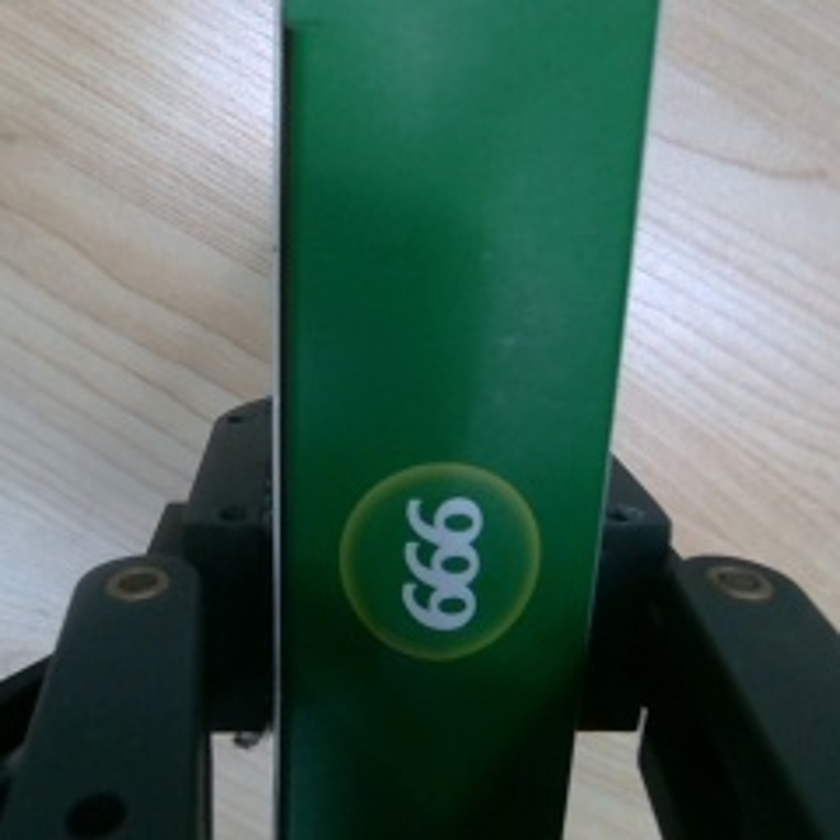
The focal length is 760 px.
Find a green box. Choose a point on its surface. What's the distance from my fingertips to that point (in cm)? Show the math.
Where the fingertips would meet: pixel (391, 463), depth ≈ 11.2 cm
Green box: pixel (463, 103), depth ≈ 6.0 cm
Forward = object depth - fingertip depth = 6.0 - 11.2 = -5.2 cm
Right of the fingertips ≈ 0.2 cm
Down from the fingertips ≈ -3.1 cm
Total distance = √(forward² + right² + down²) = √((-5.2)² + 0.2² + (-3.1)²) = 6.1 cm
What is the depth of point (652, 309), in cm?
20.2
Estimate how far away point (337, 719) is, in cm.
7.2
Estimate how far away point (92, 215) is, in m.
0.191
